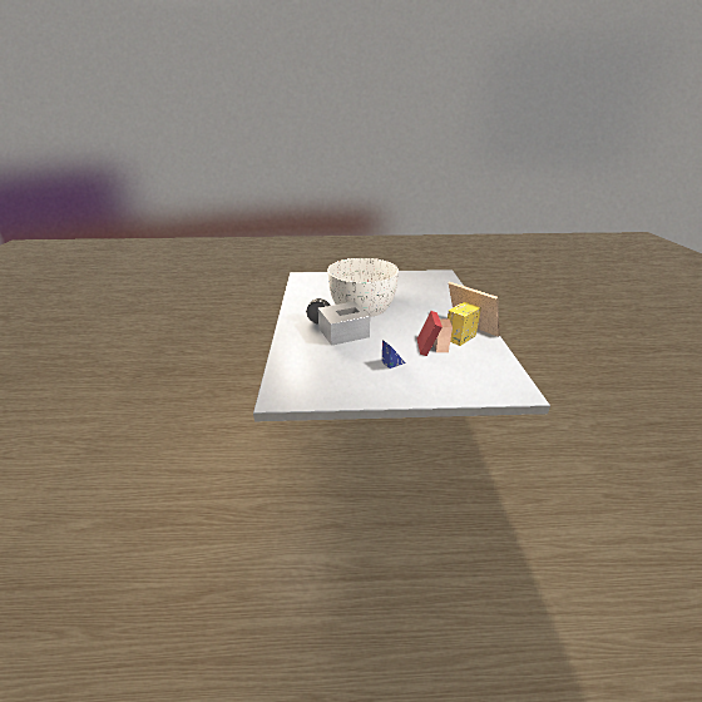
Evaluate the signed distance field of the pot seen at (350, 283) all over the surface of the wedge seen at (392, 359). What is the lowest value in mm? 250mm
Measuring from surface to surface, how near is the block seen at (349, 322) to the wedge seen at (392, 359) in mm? 138mm
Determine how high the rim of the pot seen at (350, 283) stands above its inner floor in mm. 140mm
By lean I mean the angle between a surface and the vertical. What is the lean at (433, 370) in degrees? 90°
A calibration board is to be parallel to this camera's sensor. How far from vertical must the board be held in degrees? 32°
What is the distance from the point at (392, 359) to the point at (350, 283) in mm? 334mm
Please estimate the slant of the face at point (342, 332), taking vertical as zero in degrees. 0°
